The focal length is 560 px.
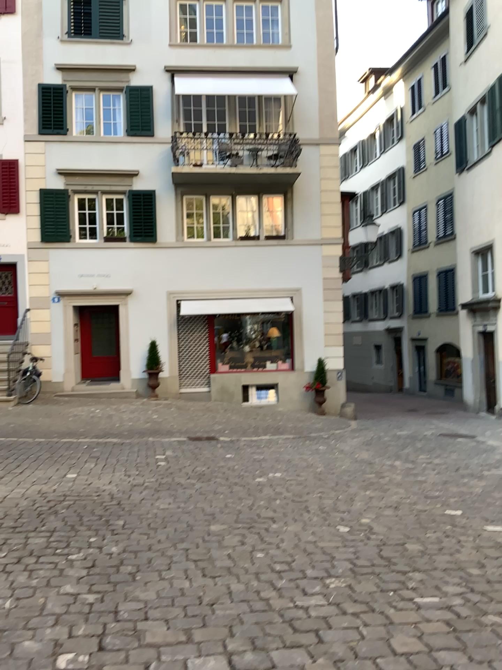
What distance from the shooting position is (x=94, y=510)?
4305 millimetres

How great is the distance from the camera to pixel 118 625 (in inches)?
101

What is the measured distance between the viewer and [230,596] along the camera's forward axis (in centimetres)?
286

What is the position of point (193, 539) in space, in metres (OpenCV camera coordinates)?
(-0.37, 1.40, 3.69)

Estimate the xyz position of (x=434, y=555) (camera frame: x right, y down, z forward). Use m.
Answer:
(1.14, 1.41, 3.45)

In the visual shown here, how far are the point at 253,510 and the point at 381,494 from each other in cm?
116

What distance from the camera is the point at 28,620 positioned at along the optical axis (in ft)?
8.54

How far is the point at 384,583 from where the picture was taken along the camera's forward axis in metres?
3.02

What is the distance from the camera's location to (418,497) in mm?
4652

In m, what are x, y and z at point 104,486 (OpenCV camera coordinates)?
(-1.30, 1.42, 4.99)

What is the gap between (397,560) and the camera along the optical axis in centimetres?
336

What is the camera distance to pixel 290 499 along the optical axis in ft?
15.1

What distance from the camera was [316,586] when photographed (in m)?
2.98

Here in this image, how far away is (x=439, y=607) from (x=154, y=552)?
66.4 inches
